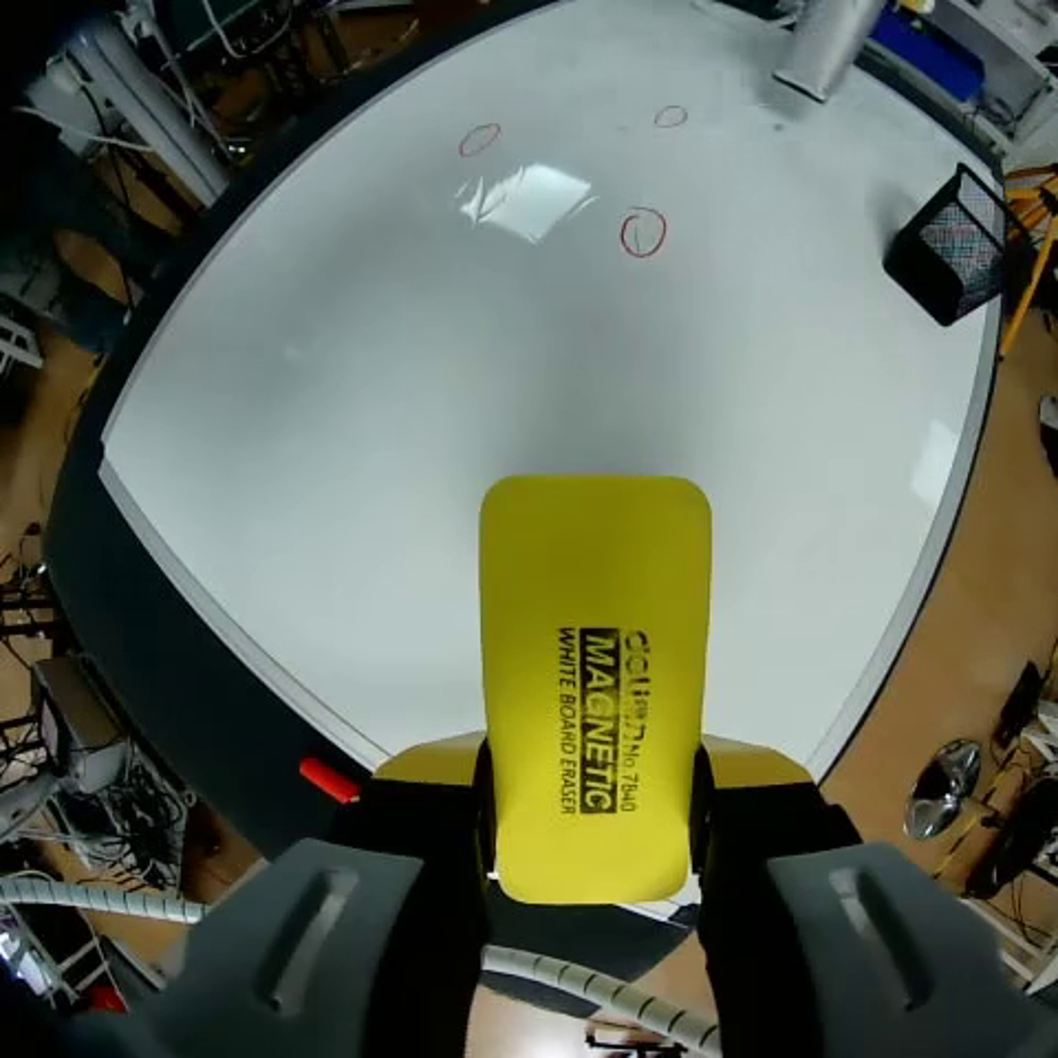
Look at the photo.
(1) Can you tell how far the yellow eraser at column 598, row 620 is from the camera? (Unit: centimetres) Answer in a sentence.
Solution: It's roughly 9.5 cm from the lens.
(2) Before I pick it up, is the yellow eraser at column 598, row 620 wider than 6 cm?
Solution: no
